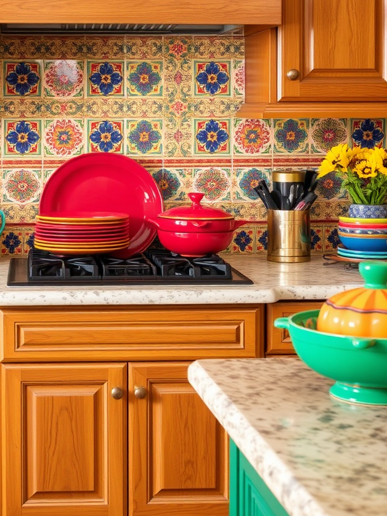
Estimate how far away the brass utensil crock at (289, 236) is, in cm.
314.3
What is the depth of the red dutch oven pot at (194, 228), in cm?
291.0
